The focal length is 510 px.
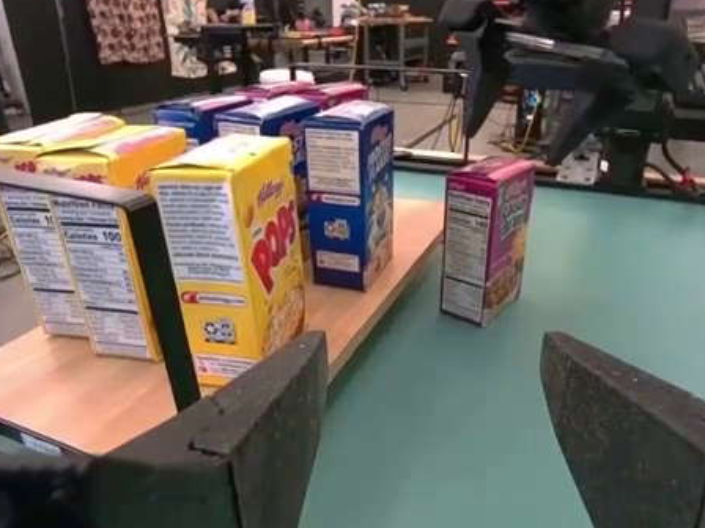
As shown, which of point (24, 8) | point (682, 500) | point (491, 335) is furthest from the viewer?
point (24, 8)

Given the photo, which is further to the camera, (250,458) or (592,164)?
(592,164)

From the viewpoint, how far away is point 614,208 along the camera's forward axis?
2.039 ft

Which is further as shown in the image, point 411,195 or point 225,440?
point 411,195

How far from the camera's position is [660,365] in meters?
0.35

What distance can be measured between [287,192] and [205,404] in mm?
217

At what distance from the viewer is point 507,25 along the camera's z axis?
377 mm

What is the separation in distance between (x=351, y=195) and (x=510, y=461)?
0.19 metres

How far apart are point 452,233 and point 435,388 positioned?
0.12 metres

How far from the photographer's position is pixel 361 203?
1.128 feet

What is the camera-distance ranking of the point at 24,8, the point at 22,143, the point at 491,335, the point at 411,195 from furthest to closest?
1. the point at 24,8
2. the point at 411,195
3. the point at 491,335
4. the point at 22,143

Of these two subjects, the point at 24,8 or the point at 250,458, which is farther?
the point at 24,8

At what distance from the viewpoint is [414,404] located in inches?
13.00

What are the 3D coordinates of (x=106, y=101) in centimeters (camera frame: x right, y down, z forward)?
(-223.9, -148.9, 480.3)

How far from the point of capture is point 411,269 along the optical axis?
0.41m

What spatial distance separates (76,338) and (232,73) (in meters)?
4.17

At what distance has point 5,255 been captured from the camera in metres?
2.72

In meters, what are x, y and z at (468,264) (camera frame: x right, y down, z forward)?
(0.090, 0.001, 0.390)

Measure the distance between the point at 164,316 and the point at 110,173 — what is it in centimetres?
11.8

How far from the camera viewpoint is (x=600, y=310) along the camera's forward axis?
41.7 centimetres

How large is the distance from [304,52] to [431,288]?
13.537 ft

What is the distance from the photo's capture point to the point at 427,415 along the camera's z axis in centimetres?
32.1

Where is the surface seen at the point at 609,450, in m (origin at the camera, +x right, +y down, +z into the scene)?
(0.040, 0.029, 0.076)
